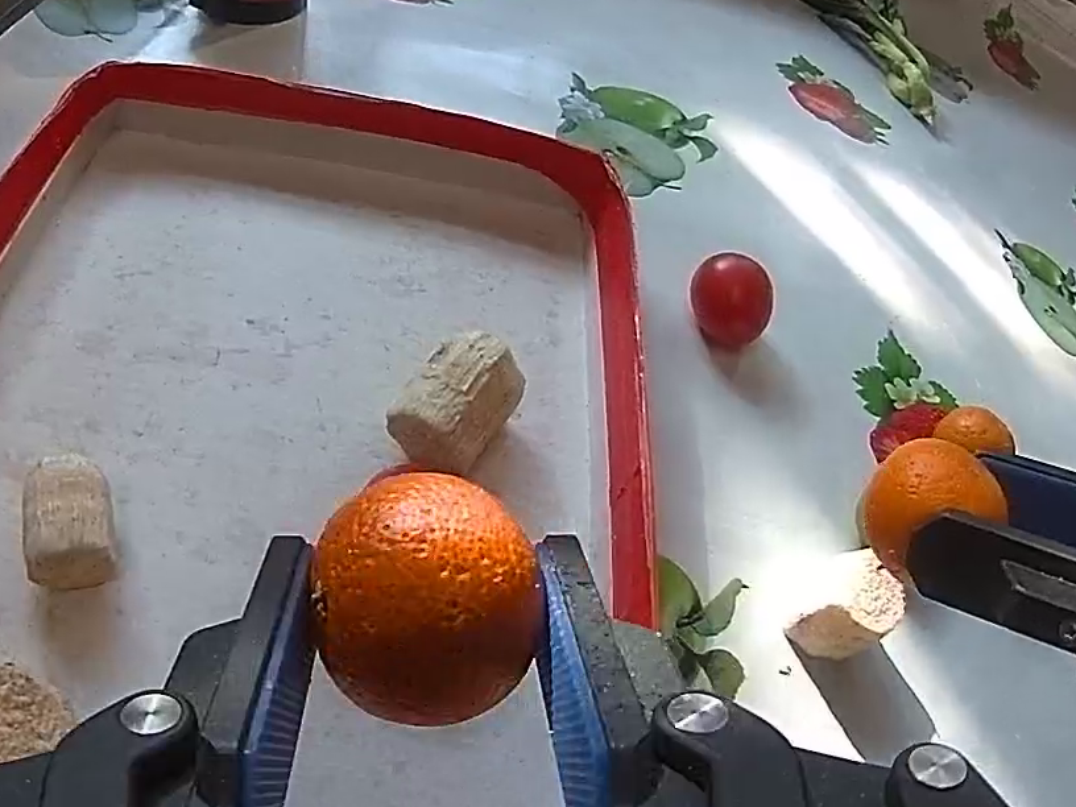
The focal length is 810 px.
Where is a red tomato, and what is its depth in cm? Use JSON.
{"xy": [728, 290], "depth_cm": 27.2}
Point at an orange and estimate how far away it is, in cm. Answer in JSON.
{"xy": [429, 582], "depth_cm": 10.2}
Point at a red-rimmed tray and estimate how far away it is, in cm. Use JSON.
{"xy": [149, 148], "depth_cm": 29.9}
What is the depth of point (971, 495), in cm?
14.0
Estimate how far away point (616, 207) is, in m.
0.28
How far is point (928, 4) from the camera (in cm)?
58.6
